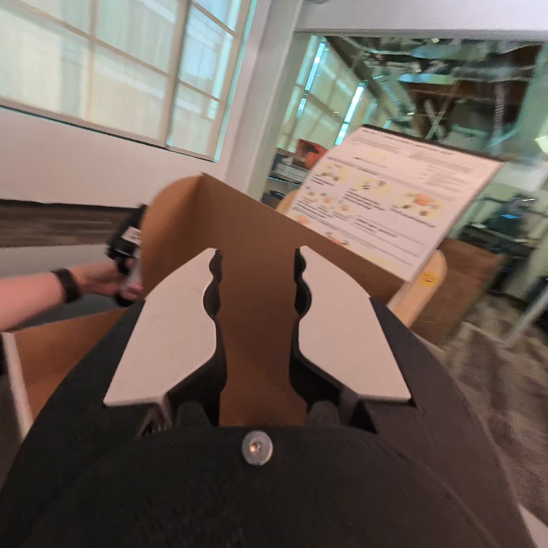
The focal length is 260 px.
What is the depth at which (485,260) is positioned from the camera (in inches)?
88.36

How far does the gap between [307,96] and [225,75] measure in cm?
165.4

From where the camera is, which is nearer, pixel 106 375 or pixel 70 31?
pixel 106 375

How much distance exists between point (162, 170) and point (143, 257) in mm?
3087

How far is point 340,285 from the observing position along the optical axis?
0.328ft

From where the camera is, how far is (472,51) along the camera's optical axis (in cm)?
278.0

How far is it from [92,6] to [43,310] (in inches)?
114.44

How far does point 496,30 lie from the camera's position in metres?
1.968

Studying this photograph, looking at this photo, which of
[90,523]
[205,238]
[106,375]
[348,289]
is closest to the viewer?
[90,523]

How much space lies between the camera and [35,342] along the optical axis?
0.324 m

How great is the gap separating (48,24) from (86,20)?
11.07 inches

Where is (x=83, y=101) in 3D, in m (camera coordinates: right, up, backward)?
(-1.698, 1.540, -2.185)

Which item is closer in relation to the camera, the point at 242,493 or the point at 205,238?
the point at 242,493

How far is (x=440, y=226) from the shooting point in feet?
1.420

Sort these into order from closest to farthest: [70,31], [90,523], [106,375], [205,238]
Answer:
[90,523] → [106,375] → [205,238] → [70,31]

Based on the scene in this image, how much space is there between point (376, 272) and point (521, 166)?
6882 millimetres

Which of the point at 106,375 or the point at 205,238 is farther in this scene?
the point at 205,238

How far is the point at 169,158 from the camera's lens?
116.02 inches

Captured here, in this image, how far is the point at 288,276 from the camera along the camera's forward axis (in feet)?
1.011

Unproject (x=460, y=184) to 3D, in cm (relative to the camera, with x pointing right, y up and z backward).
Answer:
(31.9, 15.4, -45.9)

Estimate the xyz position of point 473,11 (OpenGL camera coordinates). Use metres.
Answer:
(1.526, 2.021, -2.015)

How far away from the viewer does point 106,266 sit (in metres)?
0.467

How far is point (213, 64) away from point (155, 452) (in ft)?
12.435
